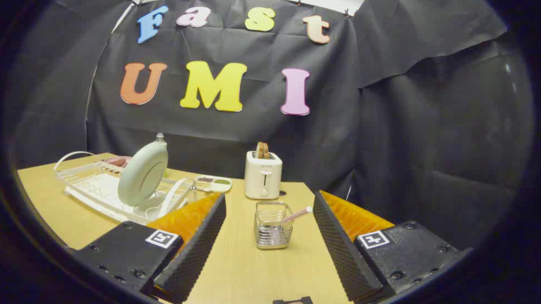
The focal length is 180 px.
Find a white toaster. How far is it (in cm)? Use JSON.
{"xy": [264, 169], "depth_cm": 57.8}
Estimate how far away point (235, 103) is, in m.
0.915
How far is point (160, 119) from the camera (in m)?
0.837
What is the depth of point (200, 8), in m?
0.882
